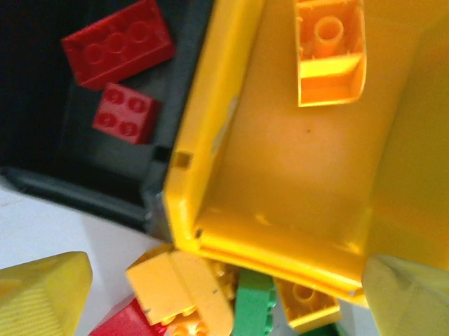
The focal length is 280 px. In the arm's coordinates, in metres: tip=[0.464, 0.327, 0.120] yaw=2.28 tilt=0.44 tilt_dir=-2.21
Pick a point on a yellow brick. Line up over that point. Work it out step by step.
Yellow brick: pixel (330, 53)
Going straight down, the gripper lands at: (238, 222)
Gap right in the picture ~ 0.046 m
Gap up in the picture ~ 0.091 m
Picture right, in the arm's axes = (cos(yaw), sin(yaw)) = (cos(2.28), sin(2.28)) = (-0.651, 0.759)
Picture up, in the arm's axes = (-sin(yaw), cos(yaw)) = (-0.759, -0.651)
Move = gap right * picture right + gap up * picture up = 0.046 * (-0.651, 0.759) + 0.091 * (-0.759, -0.651) = (-0.099, -0.024) m
New position = tip + move = (0.464, 0.327) + (-0.099, -0.024) = (0.365, 0.303) m
Length of the move = sqrt((-0.099)**2 + (-0.024)**2) = 0.102 m
Lined up already (within 0.02 m)? 0.102 >= 0.02, so no
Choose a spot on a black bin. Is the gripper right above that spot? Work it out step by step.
Black bin: pixel (83, 185)
Going straight down, the gripper lands at: (238, 222)
Gap right in the picture ~ -0.092 m
Gap up in the picture ~ 0.021 m
Picture right, in the arm's axes = (cos(yaw), sin(yaw)) = (cos(2.28), sin(2.28)) = (-0.651, 0.759)
Picture up, in the arm's axes = (-sin(yaw), cos(yaw)) = (-0.759, -0.651)
Move = gap right * picture right + gap up * picture up = -0.092 * (-0.651, 0.759) + 0.021 * (-0.759, -0.651) = (0.044, -0.083) m
New position = tip + move = (0.464, 0.327) + (0.044, -0.083) = (0.508, 0.244) m
Length of the move = sqrt(0.044**2 + (-0.083)**2) = 0.094 m
Lined up (within 0.02 m)? 0.094 >= 0.02, so no
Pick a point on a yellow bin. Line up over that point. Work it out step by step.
Yellow bin: pixel (210, 140)
Going straight down, the gripper lands at: (238, 222)
Gap right in the picture ~ -0.011 m
Gap up in the picture ~ 0.045 m
Picture right, in the arm's axes = (cos(yaw), sin(yaw)) = (cos(2.28), sin(2.28)) = (-0.651, 0.759)
Picture up, in the arm's axes = (-sin(yaw), cos(yaw)) = (-0.759, -0.651)
Move = gap right * picture right + gap up * picture up = -0.011 * (-0.651, 0.759) + 0.045 * (-0.759, -0.651) = (-0.027, -0.038) m
New position = tip + move = (0.464, 0.327) + (-0.027, -0.038) = (0.437, 0.289) m
Length of the move = sqrt((-0.027)**2 + (-0.038)**2) = 0.047 m
Lined up already (within 0.02 m)? 0.047 >= 0.02, so no
